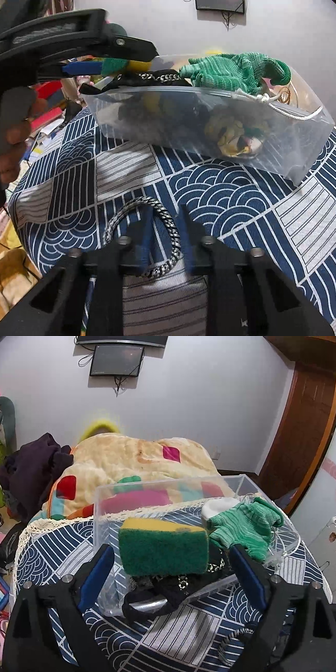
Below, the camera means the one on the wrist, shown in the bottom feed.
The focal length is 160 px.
Prompt: Find the real distance, not the image one, between the green-and-yellow sponge located at [164, 545] and the patterned blanket located at [133, 460].
a: 47 inches b: 10 inches c: 101 inches d: 22 inches
Response: d

Prompt: Looking at this photo, what's the depth of the patterned blanket located at [133, 460]?
a: 5 inches b: 9 inches c: 15 inches d: 24 inches
Response: d

Prompt: Does the green knit glove located at [244, 527] fall at a range of less than 5 inches from the camera?
a: Yes b: No
Response: b

Prompt: Point [293, 574] to the green knit glove located at [244, 527], how far?
a: 13 inches b: 7 inches
Response: b

Prompt: Order point [217, 387] and the green-and-yellow sponge located at [164, 545] by distance to the camera: which is closest?
a: point [217, 387] b: the green-and-yellow sponge located at [164, 545]
Response: b

Prompt: Of point [182, 510] and point [73, 426], which lies nearer to the camera?
a: point [73, 426] b: point [182, 510]
Response: b

